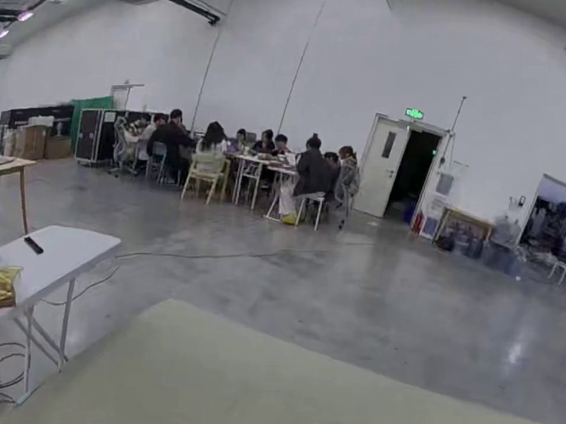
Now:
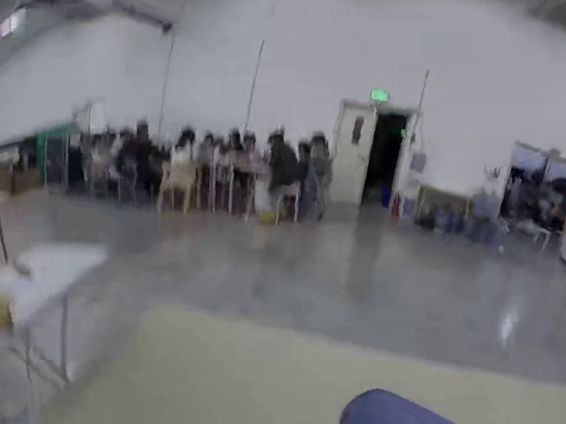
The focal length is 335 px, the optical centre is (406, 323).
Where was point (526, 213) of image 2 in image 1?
[547, 244]
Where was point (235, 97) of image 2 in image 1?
[272, 98]
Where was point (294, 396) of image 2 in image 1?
[286, 407]
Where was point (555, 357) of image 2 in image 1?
[556, 395]
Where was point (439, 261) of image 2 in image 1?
[453, 285]
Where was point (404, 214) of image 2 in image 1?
[424, 233]
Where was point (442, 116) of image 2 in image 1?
[473, 140]
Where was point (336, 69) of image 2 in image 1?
[374, 82]
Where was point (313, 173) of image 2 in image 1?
[341, 182]
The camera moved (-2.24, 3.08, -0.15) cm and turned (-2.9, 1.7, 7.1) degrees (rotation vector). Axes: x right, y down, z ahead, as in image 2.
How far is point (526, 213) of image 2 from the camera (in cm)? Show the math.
Same point in image 1: (547, 244)
Lens distortion: too large to triangulate
Depth ~ 644.5 cm
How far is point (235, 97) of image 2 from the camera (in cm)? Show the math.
Same point in image 1: (272, 98)
Lens distortion: too large to triangulate
Depth ~ 526.3 cm
